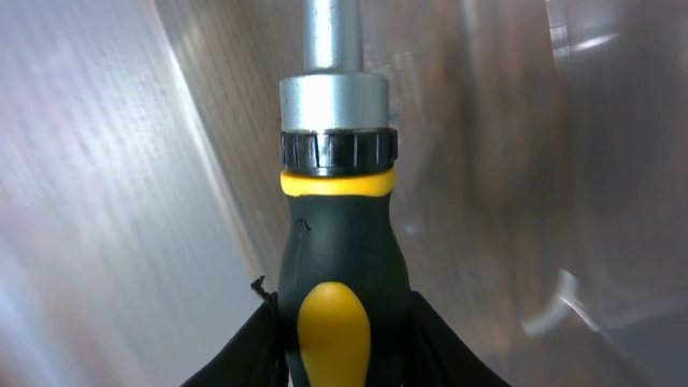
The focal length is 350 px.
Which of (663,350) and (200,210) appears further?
(663,350)

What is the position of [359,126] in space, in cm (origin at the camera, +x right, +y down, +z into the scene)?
(0.4, -1.4, 7.5)

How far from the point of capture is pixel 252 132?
0.158m

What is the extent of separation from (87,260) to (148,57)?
0.105m

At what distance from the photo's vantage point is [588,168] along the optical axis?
0.164m

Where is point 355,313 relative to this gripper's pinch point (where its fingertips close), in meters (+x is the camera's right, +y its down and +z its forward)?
(0.003, -0.009, -0.019)

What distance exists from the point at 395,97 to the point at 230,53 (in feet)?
0.243

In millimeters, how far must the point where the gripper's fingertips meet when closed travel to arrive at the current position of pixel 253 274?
93

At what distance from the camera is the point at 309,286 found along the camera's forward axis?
0.254ft

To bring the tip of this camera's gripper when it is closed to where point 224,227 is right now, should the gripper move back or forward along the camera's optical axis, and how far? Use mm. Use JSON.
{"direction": "forward", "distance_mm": 75}

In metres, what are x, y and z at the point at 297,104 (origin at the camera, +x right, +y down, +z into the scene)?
(-0.010, -0.019, 0.076)

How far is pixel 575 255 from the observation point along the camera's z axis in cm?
17.5

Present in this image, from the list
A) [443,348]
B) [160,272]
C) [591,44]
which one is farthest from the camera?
[160,272]

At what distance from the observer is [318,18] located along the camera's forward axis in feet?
0.252

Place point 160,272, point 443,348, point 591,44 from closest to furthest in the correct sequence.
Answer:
point 443,348 < point 591,44 < point 160,272

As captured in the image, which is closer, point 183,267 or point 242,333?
point 242,333

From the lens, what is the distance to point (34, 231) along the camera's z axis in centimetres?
16.9

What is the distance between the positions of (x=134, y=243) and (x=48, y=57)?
0.295 feet

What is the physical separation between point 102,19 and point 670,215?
27.8cm

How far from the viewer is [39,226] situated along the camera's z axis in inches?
6.63

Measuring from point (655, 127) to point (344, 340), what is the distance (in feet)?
0.584

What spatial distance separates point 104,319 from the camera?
0.597 feet

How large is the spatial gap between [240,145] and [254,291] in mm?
75

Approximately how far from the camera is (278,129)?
0.158m

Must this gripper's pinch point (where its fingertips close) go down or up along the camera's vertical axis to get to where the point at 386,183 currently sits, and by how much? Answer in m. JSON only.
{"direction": "up", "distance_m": 0.037}

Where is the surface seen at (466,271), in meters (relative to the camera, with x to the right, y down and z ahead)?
(0.064, 0.040, 0.177)
